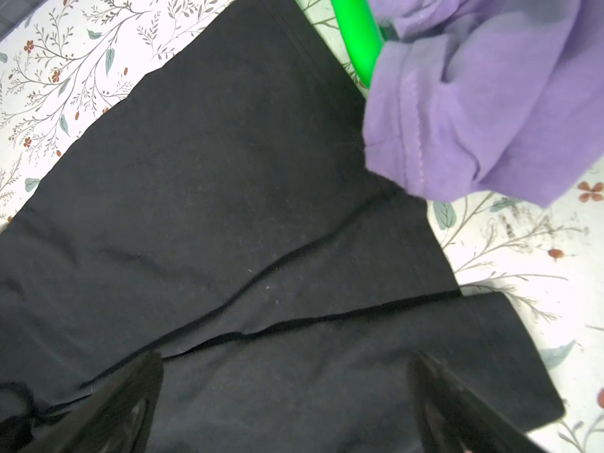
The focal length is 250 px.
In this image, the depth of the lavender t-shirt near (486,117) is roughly 84 millimeters.
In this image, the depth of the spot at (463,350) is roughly 177 millimeters.
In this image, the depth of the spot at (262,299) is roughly 222 millimeters.
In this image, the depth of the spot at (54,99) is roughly 303 millimeters.
